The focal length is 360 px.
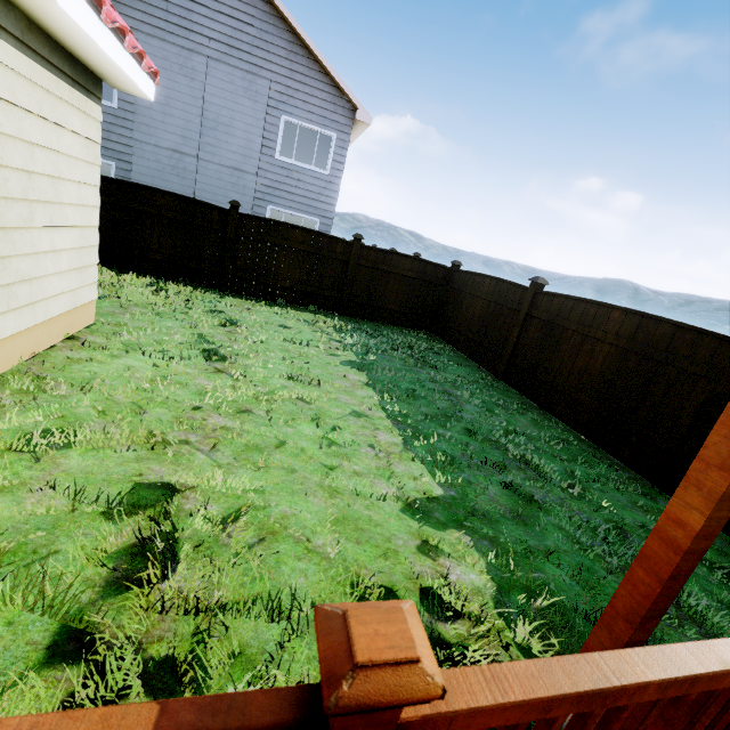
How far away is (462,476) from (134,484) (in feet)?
9.36

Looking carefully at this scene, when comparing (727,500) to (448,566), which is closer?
(727,500)

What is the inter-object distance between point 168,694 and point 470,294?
30.9 feet

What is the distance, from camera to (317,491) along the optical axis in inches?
119

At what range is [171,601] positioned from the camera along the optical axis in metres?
1.91

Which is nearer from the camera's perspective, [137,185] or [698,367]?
[698,367]

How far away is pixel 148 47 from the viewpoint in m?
11.4

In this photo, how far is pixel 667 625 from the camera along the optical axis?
8.47 feet

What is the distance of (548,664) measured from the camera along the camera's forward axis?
0.75 metres

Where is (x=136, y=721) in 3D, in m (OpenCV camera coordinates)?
(-0.33, 0.51, 0.52)

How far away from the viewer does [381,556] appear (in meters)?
2.54

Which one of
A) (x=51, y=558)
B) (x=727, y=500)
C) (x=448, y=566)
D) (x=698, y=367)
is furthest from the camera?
(x=698, y=367)

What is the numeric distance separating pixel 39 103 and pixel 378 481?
15.4ft

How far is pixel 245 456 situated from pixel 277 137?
44.1 feet

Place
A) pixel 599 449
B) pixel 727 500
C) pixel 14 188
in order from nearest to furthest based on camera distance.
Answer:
pixel 727 500 → pixel 14 188 → pixel 599 449

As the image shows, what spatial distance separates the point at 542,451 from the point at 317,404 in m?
3.07

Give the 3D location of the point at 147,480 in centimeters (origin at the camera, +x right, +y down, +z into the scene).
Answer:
(-158, 84, 266)

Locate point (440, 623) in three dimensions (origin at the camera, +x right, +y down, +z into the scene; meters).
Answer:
(0.45, 1.53, 2.17)

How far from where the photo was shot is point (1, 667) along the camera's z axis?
58.9 inches

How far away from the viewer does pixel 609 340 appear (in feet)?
18.5

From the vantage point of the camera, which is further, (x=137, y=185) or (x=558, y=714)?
(x=137, y=185)

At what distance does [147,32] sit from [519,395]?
15163mm

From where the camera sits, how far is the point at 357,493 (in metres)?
3.12
